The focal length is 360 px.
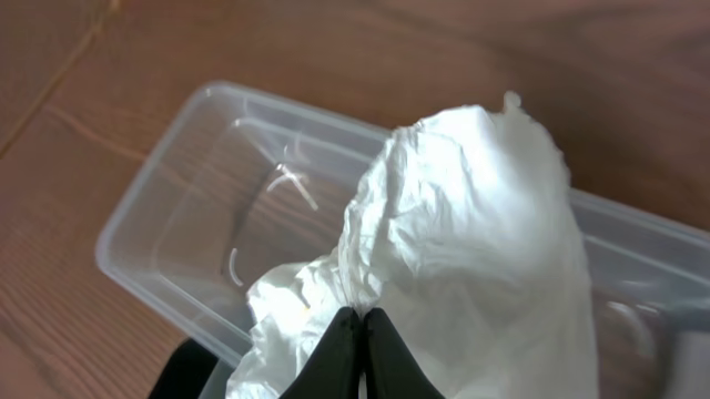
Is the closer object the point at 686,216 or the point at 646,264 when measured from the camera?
the point at 646,264

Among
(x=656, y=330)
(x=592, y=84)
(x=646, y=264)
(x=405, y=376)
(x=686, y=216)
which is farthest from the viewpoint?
(x=592, y=84)

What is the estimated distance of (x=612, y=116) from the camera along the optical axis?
10.16 inches

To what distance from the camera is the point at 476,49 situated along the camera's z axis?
307 mm

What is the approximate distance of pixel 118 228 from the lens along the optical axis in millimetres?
210

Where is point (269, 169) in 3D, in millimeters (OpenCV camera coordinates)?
(-75, -26, 304)

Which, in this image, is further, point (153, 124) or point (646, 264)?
point (153, 124)

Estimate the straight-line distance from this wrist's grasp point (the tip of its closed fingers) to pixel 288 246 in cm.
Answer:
19.7

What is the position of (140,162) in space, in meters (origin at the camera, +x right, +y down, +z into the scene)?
(-0.217, -0.038, 0.357)

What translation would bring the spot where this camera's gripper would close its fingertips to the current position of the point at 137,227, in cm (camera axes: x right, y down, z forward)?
(-13.5, -1.7, 12.5)

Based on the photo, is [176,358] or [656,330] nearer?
[656,330]

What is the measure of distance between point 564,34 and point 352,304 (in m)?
0.309

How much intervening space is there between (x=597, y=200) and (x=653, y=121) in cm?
15.6

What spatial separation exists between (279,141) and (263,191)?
0.192 ft

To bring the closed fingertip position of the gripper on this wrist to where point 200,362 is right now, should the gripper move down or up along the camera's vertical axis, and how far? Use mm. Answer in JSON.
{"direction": "down", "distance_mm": 83}

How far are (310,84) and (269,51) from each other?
71 millimetres

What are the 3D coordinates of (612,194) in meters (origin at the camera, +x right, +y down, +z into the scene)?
(0.171, -0.004, 0.239)

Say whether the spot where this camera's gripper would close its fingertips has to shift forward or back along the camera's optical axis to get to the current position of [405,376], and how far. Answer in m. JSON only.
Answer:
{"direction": "back", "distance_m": 0.035}

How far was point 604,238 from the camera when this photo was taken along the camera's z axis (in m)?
0.167

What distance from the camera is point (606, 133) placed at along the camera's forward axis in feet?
0.836

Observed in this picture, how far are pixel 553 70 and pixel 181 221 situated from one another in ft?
0.989

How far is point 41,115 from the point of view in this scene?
1.394 ft

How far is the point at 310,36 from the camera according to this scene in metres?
0.362

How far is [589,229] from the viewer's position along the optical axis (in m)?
0.166

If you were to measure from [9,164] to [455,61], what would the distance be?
0.497 metres

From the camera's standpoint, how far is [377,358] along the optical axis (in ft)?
0.219

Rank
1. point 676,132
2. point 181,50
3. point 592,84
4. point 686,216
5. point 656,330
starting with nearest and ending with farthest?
point 656,330
point 686,216
point 676,132
point 592,84
point 181,50
